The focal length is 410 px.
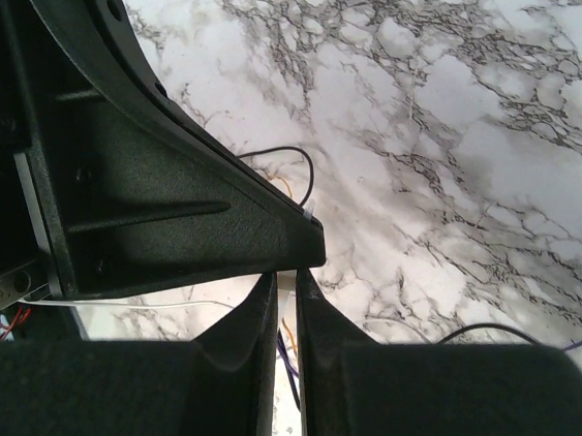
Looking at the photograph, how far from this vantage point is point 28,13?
11.2 cm

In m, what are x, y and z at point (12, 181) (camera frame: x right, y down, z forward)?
(-0.083, -0.011, 0.122)

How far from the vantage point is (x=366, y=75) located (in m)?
0.32

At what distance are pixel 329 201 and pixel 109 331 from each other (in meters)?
0.23

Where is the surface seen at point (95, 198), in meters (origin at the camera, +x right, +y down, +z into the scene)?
(-0.062, -0.006, 0.130)

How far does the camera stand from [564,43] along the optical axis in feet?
0.85

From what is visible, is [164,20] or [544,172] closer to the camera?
[544,172]

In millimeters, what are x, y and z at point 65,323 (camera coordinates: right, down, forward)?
(-214, 101, 382)

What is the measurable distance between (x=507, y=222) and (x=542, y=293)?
4.6 cm

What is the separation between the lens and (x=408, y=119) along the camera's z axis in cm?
29.2

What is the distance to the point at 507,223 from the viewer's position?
249 mm

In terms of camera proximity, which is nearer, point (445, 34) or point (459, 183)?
point (459, 183)

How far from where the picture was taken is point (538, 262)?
0.24 metres

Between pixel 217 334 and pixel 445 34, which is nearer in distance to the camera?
pixel 217 334

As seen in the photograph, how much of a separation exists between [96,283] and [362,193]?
0.669 ft

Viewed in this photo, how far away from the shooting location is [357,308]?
276mm

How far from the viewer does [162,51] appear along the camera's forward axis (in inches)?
16.60

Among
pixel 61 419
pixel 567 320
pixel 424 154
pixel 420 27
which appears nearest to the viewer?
pixel 61 419

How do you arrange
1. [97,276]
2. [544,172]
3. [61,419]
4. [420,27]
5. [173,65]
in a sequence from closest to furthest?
[61,419] → [97,276] → [544,172] → [420,27] → [173,65]

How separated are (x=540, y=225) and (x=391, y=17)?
19.3cm

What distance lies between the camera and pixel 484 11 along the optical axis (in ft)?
0.94

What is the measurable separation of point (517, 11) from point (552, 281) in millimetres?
184

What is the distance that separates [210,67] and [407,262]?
260 millimetres
